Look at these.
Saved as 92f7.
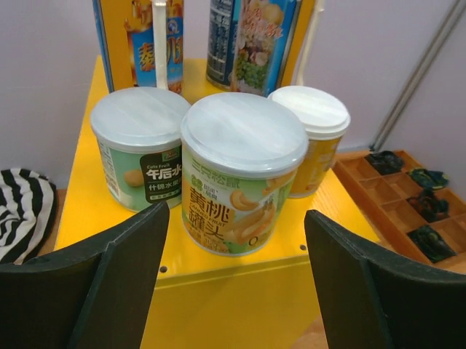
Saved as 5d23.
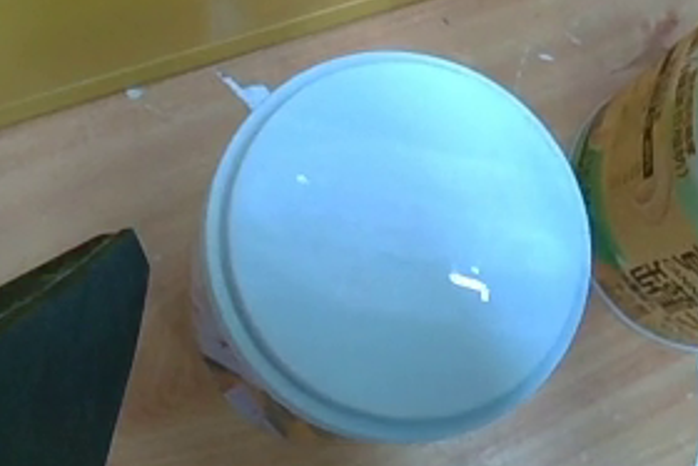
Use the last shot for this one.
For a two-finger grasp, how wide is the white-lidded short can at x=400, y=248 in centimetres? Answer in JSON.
{"estimate_cm": 6}
